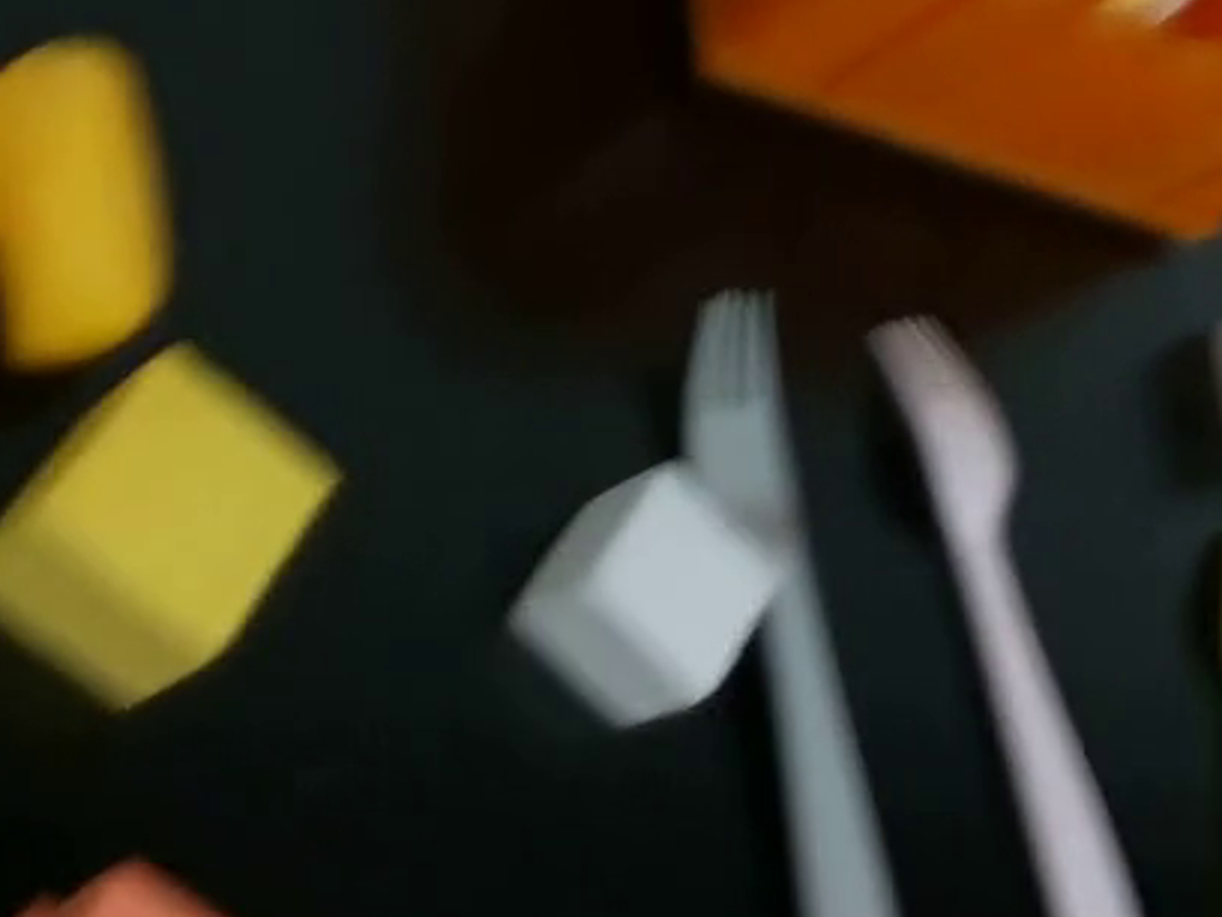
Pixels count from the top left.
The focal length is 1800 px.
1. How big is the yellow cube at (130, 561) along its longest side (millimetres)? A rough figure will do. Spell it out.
Fifty-four millimetres.
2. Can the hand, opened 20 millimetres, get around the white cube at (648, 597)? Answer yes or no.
No.
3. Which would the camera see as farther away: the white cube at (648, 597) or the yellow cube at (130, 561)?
The white cube.
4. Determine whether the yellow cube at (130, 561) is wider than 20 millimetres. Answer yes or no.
Yes.
